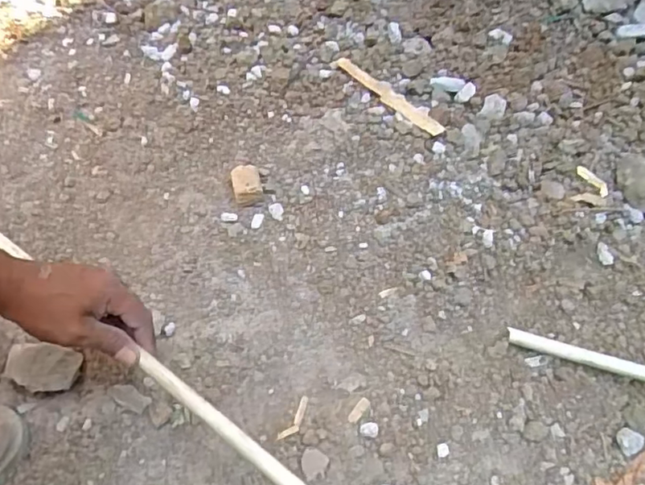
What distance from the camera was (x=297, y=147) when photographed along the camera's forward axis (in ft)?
2.584

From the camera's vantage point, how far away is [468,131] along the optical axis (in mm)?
797

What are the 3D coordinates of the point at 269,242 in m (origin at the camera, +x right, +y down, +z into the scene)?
(-0.064, 0.000, 0.701)

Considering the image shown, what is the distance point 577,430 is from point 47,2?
1.101m

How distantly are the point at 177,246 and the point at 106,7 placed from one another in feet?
1.892

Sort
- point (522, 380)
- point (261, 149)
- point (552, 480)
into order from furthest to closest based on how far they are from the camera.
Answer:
1. point (261, 149)
2. point (522, 380)
3. point (552, 480)

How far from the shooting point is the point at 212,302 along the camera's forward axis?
2.150ft

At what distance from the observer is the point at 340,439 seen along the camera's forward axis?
56.5 cm

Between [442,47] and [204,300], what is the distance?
53.0cm

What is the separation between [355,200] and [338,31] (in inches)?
13.40

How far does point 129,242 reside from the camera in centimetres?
72.5

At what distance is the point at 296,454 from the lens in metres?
0.558

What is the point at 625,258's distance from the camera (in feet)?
2.229

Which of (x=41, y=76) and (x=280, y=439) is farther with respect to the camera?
(x=41, y=76)

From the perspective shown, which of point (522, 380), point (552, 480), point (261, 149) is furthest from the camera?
point (261, 149)

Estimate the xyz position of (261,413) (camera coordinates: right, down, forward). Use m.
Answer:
(-0.061, 0.173, 0.579)

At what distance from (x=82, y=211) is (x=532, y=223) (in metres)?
0.576

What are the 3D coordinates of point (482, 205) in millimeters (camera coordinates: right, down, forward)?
(201, -47, 722)

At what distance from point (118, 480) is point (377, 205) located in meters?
0.421

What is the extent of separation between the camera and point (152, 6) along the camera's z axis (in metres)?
0.999

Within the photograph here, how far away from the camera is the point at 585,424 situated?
22.59 inches

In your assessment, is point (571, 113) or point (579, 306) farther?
point (571, 113)

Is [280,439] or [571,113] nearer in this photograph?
[280,439]
